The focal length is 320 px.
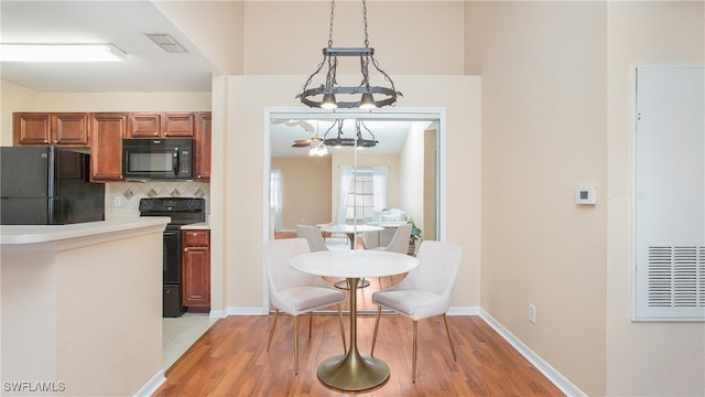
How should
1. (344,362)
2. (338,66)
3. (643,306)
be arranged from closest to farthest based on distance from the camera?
(643,306)
(344,362)
(338,66)

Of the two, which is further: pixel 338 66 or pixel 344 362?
pixel 338 66

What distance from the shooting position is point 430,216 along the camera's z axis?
3.61m

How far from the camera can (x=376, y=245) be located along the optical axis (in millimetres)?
3514

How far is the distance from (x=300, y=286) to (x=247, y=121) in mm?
1831

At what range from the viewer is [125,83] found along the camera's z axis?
3.66 metres

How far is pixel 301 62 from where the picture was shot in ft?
13.2

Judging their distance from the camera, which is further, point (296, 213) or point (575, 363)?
point (296, 213)

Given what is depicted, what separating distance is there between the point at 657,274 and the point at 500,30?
2331 millimetres

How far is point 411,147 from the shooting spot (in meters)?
3.60

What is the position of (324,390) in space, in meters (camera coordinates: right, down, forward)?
(-0.18, 1.22, 2.05)

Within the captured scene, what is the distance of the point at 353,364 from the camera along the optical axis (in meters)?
2.24

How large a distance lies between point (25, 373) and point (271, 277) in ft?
4.72

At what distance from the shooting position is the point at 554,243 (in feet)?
7.16

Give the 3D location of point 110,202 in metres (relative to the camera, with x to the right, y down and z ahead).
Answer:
(-3.02, 0.05, 4.02)

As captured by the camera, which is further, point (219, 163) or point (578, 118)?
point (219, 163)

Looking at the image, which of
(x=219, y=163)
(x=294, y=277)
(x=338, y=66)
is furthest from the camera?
(x=338, y=66)

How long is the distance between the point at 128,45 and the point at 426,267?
313 centimetres

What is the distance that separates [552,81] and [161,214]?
4.08 m

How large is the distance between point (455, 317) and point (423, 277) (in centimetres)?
98

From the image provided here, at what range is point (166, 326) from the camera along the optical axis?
10.1ft

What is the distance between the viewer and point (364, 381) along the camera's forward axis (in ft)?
6.95

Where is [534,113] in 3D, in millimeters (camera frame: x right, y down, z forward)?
(1368, -641, 2416)
